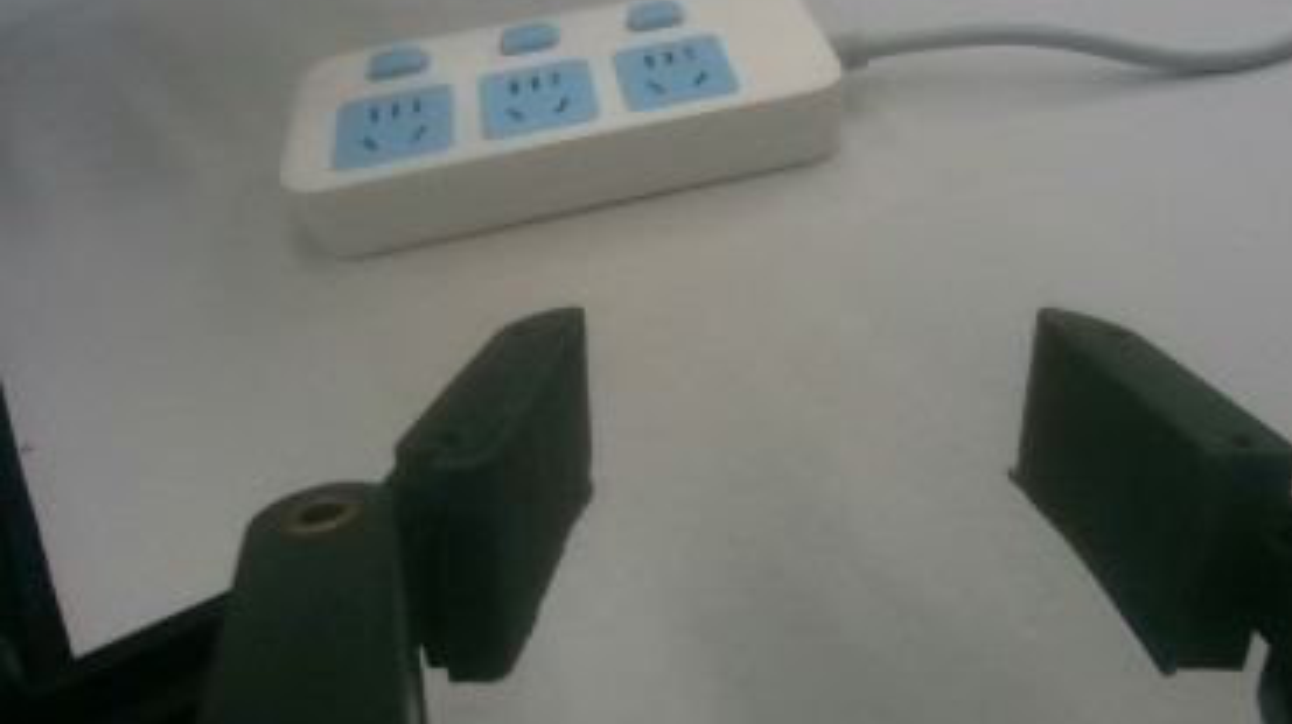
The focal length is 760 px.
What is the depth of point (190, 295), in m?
0.22
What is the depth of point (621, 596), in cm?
16.2
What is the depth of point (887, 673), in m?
0.15
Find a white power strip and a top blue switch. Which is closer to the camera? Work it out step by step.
White power strip: pixel (470, 131), depth ≈ 21.5 cm
Top blue switch: pixel (656, 15), depth ≈ 24.5 cm
Comparison: 21.5 < 24.5
Answer: white power strip
